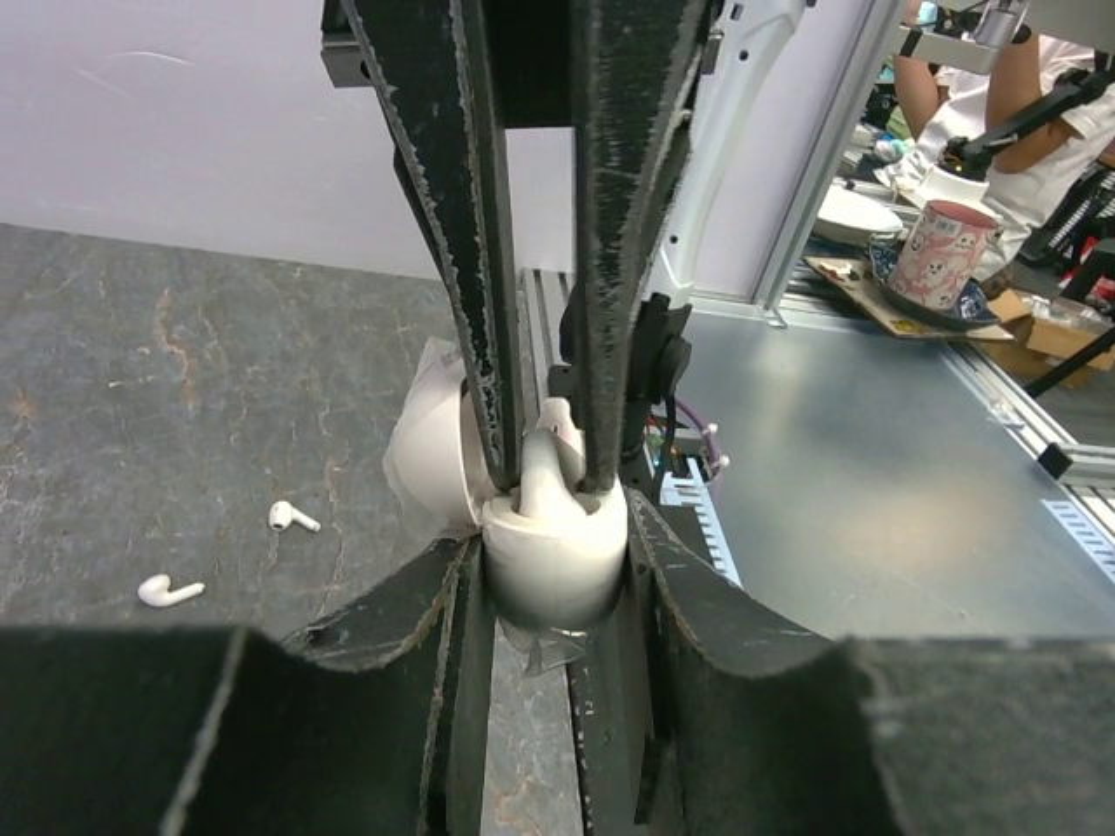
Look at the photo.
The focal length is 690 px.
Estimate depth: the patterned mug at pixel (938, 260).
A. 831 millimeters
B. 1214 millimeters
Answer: A
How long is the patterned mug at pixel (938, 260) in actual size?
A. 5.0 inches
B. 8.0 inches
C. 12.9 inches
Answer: A
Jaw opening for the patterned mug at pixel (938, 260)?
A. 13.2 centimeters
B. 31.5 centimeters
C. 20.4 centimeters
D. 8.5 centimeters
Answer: D
